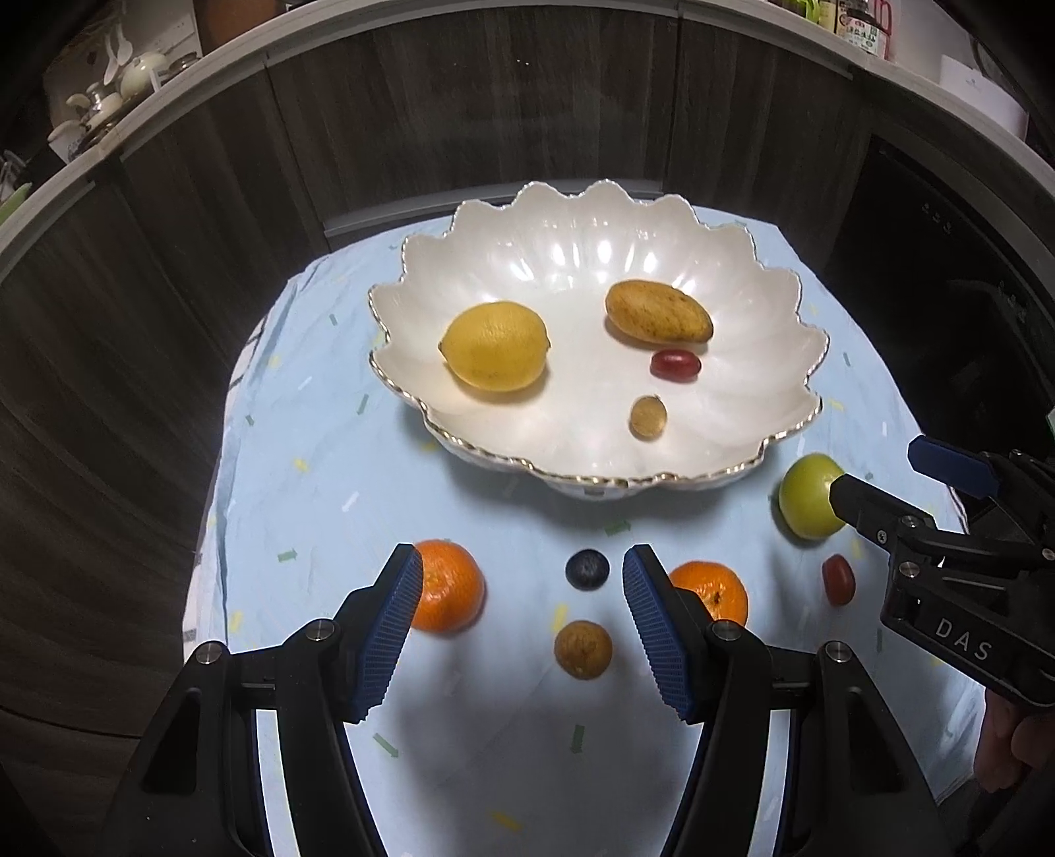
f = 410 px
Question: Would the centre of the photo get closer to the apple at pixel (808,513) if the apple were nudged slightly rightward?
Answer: no

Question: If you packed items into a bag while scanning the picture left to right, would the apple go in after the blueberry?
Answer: yes

